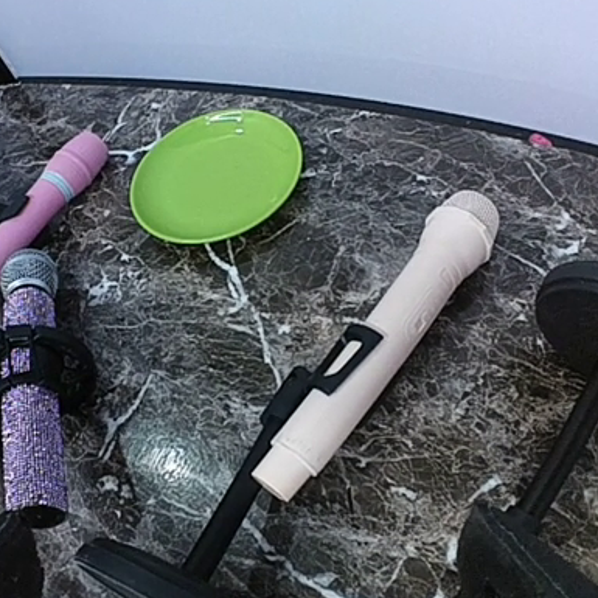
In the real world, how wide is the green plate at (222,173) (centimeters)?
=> Something like 15.0 centimeters.
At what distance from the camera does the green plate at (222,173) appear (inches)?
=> I'd estimate 17.7 inches.
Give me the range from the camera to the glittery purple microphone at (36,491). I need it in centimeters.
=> Roughly 26.4 centimeters.
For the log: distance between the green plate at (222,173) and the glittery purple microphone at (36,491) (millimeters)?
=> About 295 millimeters.
